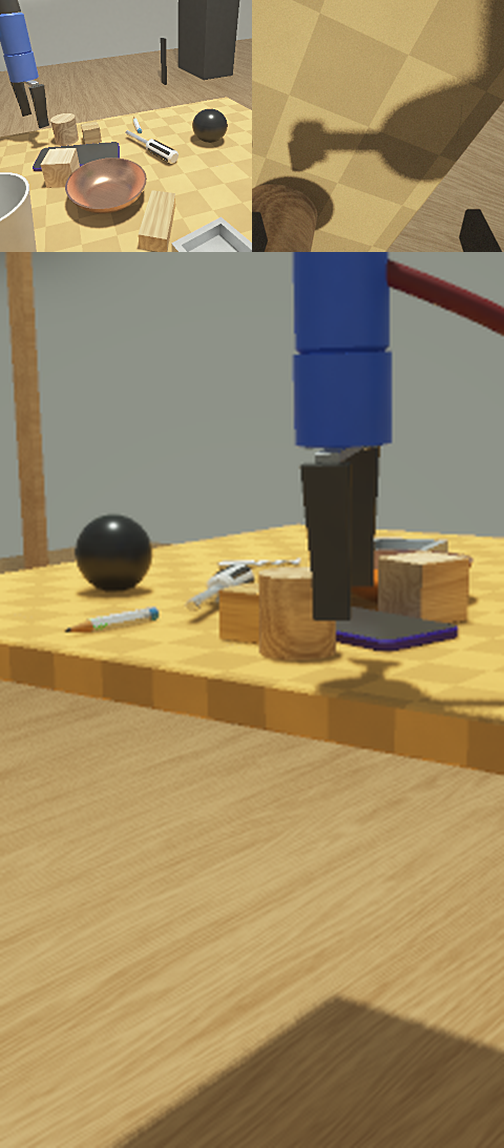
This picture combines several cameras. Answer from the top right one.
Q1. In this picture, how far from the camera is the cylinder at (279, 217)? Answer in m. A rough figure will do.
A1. Roughly 0.18 m from the viewpoint.

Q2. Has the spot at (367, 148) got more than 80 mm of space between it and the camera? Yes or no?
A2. Yes.

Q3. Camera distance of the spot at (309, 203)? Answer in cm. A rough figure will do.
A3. The depth is 20 cm.

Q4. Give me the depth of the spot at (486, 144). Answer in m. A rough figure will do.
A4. 1.04 m or so.

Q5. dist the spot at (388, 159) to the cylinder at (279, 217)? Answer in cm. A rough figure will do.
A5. Somewhere around 7 cm.

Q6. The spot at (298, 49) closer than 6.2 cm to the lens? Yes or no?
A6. No.

